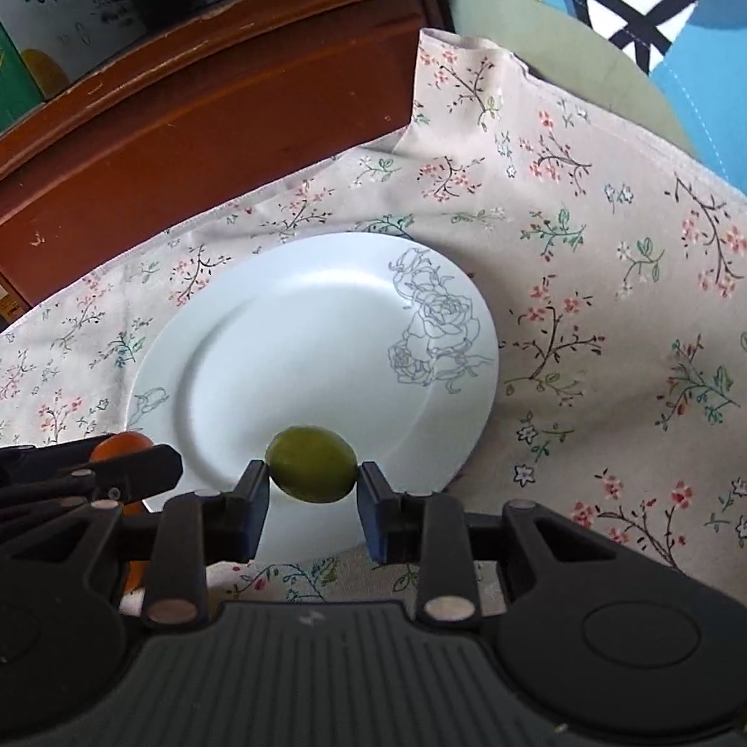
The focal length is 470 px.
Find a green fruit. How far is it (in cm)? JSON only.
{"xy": [314, 466], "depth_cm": 14.1}
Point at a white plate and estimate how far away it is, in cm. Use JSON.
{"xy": [367, 337], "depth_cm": 25.1}
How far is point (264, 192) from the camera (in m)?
0.373
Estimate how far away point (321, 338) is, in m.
0.262
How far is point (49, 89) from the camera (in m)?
0.268
